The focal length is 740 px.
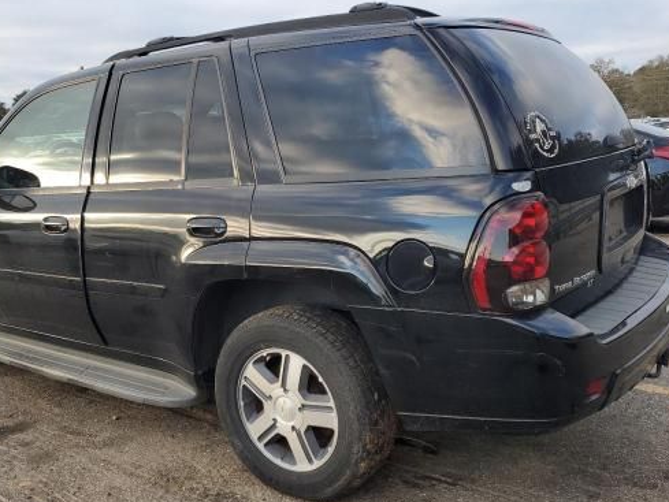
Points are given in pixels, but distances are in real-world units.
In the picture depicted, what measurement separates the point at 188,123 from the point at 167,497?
5.37 feet

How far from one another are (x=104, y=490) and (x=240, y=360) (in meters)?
0.84

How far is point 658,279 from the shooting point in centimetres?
334

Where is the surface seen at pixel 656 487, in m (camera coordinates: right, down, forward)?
(1.30, 0.96, 3.04)

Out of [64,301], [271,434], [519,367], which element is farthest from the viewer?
[64,301]

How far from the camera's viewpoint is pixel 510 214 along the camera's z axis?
8.22 ft

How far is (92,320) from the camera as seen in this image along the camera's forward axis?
11.9 ft

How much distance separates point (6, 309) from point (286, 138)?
2174mm

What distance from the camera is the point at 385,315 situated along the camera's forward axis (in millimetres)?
2665

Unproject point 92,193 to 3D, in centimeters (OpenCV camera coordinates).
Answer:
(-119, -28, 360)

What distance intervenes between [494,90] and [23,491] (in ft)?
8.29

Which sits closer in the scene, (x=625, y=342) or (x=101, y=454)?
(x=625, y=342)

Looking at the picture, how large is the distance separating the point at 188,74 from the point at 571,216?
1792 mm

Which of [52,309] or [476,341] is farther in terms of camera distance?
[52,309]

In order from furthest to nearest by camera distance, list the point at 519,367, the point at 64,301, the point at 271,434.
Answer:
the point at 64,301, the point at 271,434, the point at 519,367

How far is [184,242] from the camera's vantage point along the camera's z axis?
3.17m

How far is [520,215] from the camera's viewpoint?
251 cm

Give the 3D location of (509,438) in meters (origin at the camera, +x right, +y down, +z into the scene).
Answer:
(0.84, 0.90, 3.57)

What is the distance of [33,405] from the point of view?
13.6 ft

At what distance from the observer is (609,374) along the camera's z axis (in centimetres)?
265

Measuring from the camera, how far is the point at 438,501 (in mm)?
2989

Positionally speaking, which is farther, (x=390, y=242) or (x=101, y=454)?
(x=101, y=454)

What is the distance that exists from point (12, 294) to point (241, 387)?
1.72 metres
